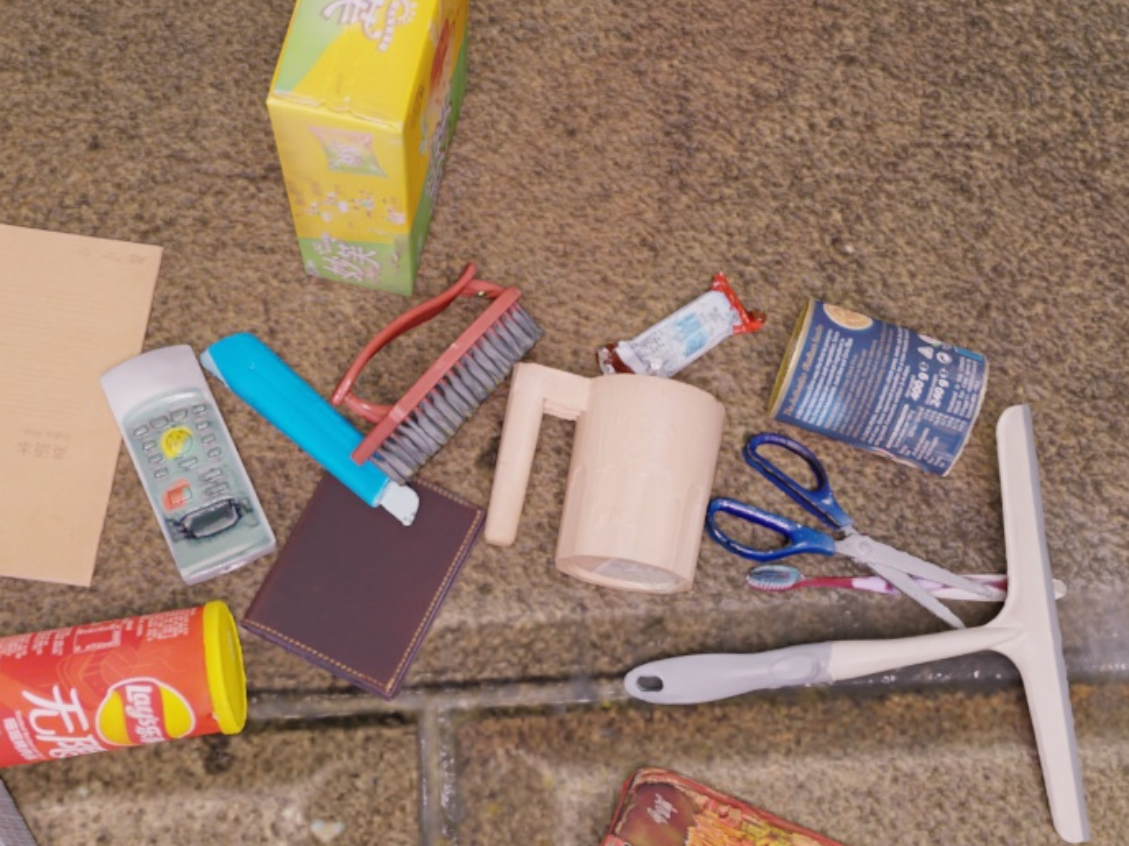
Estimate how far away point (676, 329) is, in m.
0.887
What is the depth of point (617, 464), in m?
0.794
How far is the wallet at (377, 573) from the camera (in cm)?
84.8
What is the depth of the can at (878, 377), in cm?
87.4
